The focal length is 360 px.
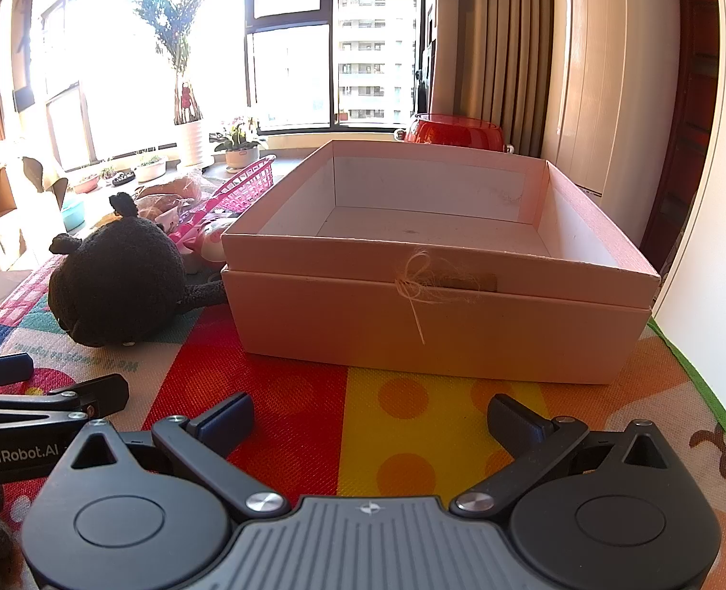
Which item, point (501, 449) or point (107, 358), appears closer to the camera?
point (501, 449)

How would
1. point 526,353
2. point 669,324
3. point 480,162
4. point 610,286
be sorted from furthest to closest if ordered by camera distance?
point 669,324
point 480,162
point 526,353
point 610,286

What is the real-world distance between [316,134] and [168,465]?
2768 mm

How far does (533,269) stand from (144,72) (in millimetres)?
3494

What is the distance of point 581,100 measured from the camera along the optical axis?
2.019 feet

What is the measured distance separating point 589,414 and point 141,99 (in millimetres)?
3569

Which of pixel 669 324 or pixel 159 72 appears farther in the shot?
pixel 159 72

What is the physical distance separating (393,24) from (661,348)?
9.296 feet

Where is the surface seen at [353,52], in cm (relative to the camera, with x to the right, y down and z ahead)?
(-8.2, -185.5, 227.6)

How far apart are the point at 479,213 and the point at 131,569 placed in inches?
12.75

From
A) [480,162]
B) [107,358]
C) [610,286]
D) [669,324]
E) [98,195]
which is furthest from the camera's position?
[98,195]

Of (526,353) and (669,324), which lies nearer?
(526,353)

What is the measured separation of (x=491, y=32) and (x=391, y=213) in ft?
2.71

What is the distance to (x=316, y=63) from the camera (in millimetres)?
2340

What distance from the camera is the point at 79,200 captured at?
1.78 metres

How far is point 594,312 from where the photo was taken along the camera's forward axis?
0.13 metres

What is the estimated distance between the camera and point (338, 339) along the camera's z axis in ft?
0.52

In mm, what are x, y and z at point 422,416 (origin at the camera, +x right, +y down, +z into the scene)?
(26, 53, 147)

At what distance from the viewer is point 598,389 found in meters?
0.15

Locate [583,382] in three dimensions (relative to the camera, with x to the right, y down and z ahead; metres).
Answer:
(0.110, 0.043, 0.151)

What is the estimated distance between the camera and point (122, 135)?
259.4 centimetres

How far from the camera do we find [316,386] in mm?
162

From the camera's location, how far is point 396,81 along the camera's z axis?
239.0 centimetres
